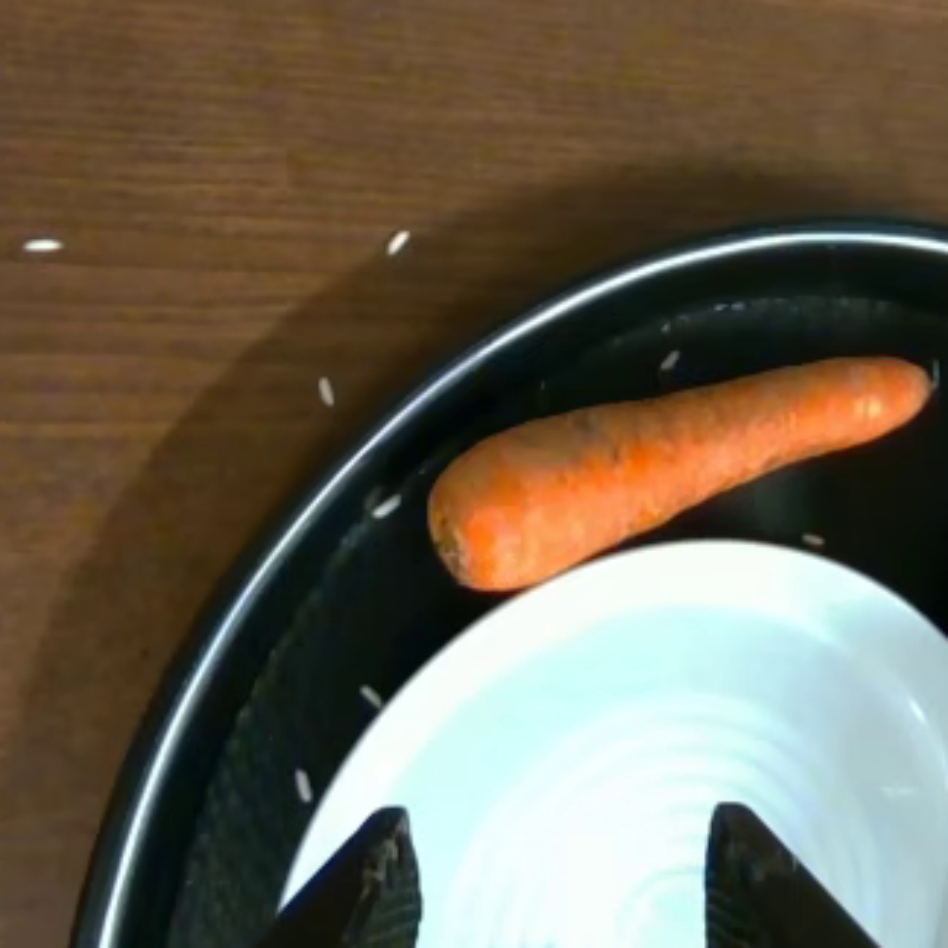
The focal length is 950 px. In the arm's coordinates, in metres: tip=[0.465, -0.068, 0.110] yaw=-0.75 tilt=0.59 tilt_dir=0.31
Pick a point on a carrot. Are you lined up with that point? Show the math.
Carrot: at (653, 457)
Going straight down, the gripper lands at: (408, 710)
Offset right in the picture: about 0.048 m
Offset up in the picture: about 0.051 m
Picture right, in the arm's axes = (cos(yaw), sin(yaw)) = (cos(-0.75), sin(-0.75)) = (0.732, -0.682)
Picture up, in the arm's axes = (-sin(yaw), cos(yaw)) = (0.682, 0.732)
Move = offset right * picture right + offset up * picture up = 0.048 * (0.732, -0.682) + 0.051 * (0.682, 0.732) = (0.070, 0.005) m
New position = tip + move = (0.465, -0.068) + (0.070, 0.005) = (0.535, -0.063) m
Distance to move = sqrt(0.070^2 + 0.005^2) = 0.070 m
Lined up (within 0.02 m)? 0.070 >= 0.02, so no
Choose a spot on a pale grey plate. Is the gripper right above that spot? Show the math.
Pale grey plate: at (653, 782)
Going straight down, the gripper lands at: (408, 710)
Offset right in the picture: about 0.059 m
Offset up in the picture: about -0.021 m
Picture right, in the arm's axes = (cos(yaw), sin(yaw)) = (cos(-0.75), sin(-0.75)) = (0.732, -0.682)
Picture up, in the arm's axes = (-sin(yaw), cos(yaw)) = (0.682, 0.732)
Move = offset right * picture right + offset up * picture up = 0.059 * (0.732, -0.682) + (-0.021) * (0.682, 0.732) = (0.029, -0.056) m
New position = tip + move = (0.465, -0.068) + (0.029, -0.056) = (0.494, -0.124) m
Distance to move = sqrt(0.029^2 + (-0.056)^2) = 0.063 m
Lined up (within 0.02 m)? 0.063 >= 0.02, so no
